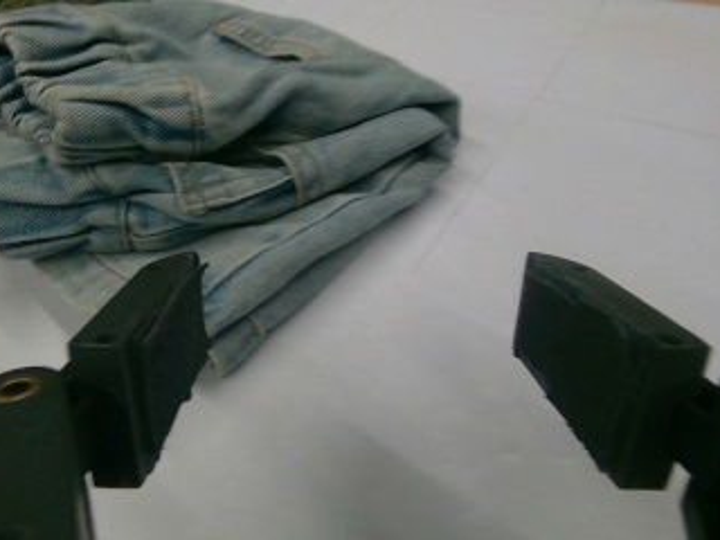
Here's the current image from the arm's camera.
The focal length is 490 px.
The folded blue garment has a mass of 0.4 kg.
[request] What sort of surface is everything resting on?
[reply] A flat, whitish surface
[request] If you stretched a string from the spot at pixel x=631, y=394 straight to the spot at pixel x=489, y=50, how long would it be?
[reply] roughly 0.269 m
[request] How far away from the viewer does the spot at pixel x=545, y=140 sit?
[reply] The spot at pixel x=545, y=140 sits about 0.232 m away.
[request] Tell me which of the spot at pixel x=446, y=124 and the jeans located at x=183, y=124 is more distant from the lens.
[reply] It would be the spot at pixel x=446, y=124.
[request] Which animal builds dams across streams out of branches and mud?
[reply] Beavers build dams out of branches and mud.
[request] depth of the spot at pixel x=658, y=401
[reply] It's roughly 0.072 m from the lens.
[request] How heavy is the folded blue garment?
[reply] It has a mass of 0.4 kg.
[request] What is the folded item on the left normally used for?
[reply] It is normally worn as clothing.
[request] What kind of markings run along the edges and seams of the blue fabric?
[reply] Lines of visible stitching run along its seams and edges.
